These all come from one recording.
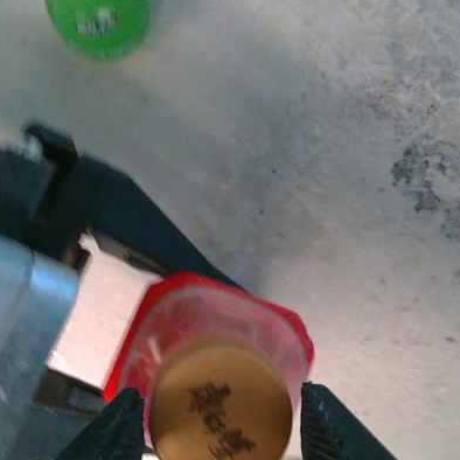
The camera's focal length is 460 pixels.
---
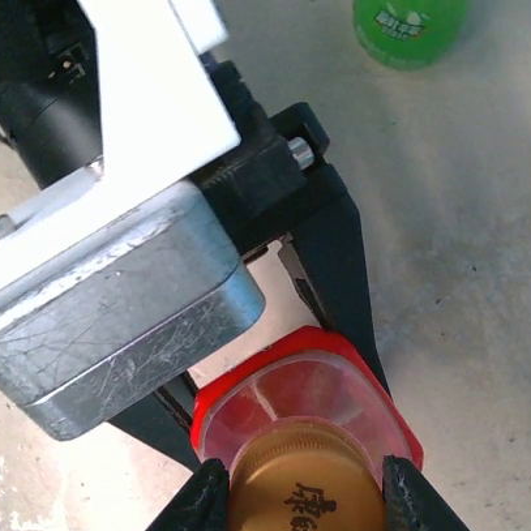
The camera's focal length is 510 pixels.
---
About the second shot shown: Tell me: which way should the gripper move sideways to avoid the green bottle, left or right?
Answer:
left
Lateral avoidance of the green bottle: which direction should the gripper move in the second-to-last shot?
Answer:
right
